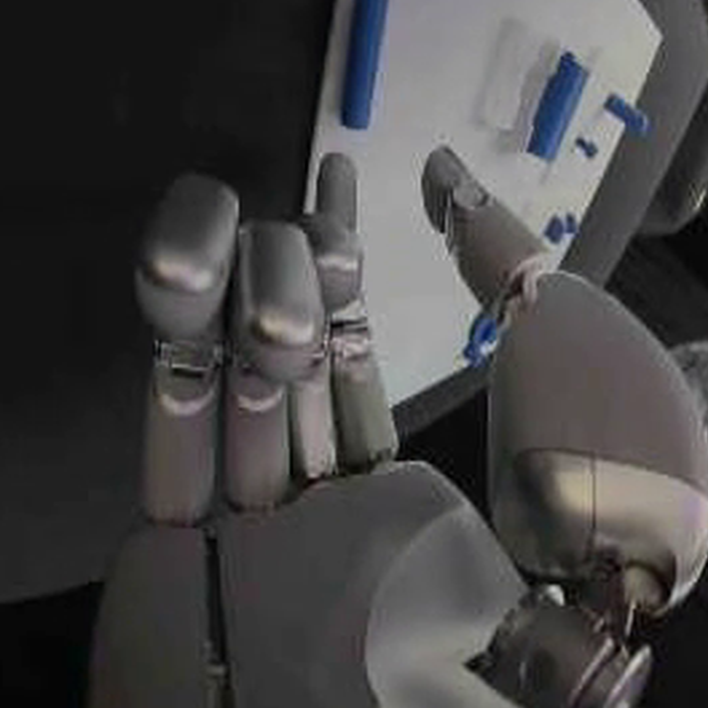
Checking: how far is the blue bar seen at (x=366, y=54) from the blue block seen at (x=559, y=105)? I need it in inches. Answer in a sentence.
The Euclidean distance from the blue bar seen at (x=366, y=54) to the blue block seen at (x=559, y=105) measures 5.6 inches.
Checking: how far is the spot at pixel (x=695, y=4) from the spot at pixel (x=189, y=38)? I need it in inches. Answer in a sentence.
The Euclidean distance from the spot at pixel (x=695, y=4) to the spot at pixel (x=189, y=38) measures 21.9 inches.
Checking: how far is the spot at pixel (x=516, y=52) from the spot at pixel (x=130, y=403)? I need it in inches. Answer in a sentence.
The Euclidean distance from the spot at pixel (x=516, y=52) to the spot at pixel (x=130, y=403) measures 11.9 inches.
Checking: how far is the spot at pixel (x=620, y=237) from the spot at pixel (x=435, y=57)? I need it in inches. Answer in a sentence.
The Euclidean distance from the spot at pixel (x=620, y=237) to the spot at pixel (x=435, y=57) measures 25.1 inches.
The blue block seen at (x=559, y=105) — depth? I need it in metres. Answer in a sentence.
The blue block seen at (x=559, y=105) appears at a camera distance of 0.181 metres.
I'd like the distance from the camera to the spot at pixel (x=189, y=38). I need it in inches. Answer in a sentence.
The distance between the lens and the spot at pixel (x=189, y=38) is 4.1 inches.
